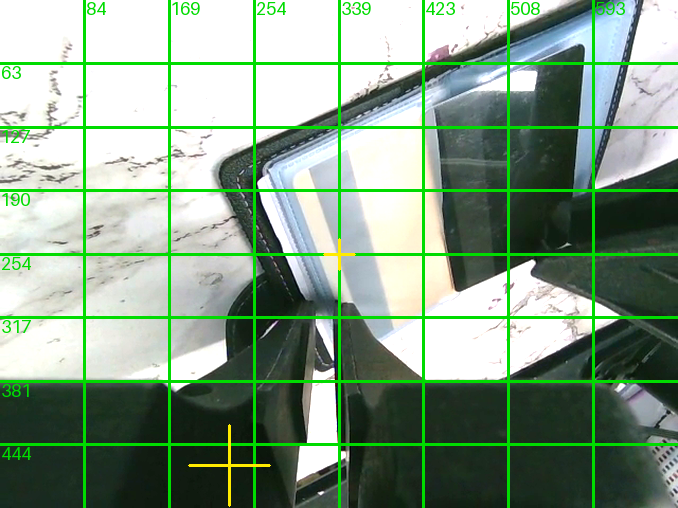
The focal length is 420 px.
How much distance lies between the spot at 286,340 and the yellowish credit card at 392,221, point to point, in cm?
About 6.1cm.
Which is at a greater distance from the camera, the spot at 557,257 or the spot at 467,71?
The spot at 557,257.
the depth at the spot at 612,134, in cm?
About 19.3cm.
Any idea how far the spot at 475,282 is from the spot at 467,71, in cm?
About 8.8cm.
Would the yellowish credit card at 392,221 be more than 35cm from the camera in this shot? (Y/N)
N.
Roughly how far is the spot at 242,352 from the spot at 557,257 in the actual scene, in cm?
About 12.4cm.
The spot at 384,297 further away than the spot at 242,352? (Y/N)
Y.
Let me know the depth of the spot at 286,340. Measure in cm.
About 10.3cm.
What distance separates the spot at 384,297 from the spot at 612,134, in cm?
About 13.7cm.
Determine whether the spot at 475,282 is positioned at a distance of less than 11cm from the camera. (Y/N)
N.
